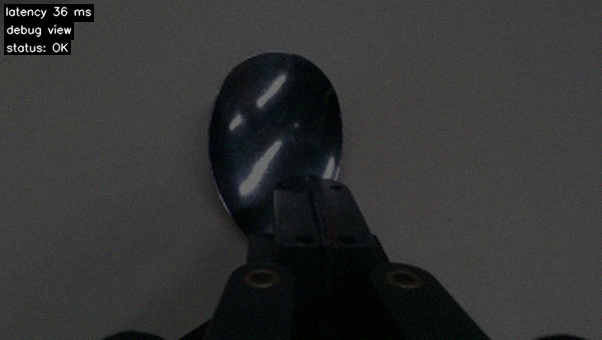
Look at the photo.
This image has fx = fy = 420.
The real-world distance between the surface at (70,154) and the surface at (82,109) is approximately 0.015 m.
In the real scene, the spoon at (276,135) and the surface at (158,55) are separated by 0.060 m, point to point.
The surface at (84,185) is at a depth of 0.111 m.
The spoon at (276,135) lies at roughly 0.100 m from the camera.
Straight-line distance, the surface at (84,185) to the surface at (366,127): 0.085 m.
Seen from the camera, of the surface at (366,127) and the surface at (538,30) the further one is the surface at (538,30).
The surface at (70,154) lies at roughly 0.115 m from the camera.
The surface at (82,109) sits 0.121 m from the camera.
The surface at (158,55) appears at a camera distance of 0.134 m.
